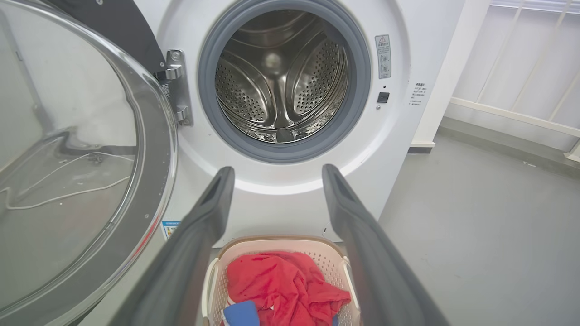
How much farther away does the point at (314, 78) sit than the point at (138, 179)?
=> 490 millimeters
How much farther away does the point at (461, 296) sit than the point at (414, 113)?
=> 119 millimeters
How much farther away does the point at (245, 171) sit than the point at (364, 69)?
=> 95 millimeters
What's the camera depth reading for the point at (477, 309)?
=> 561 millimeters
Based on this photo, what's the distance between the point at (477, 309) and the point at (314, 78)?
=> 852 millimeters
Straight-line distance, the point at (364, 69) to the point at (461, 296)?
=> 676 millimeters
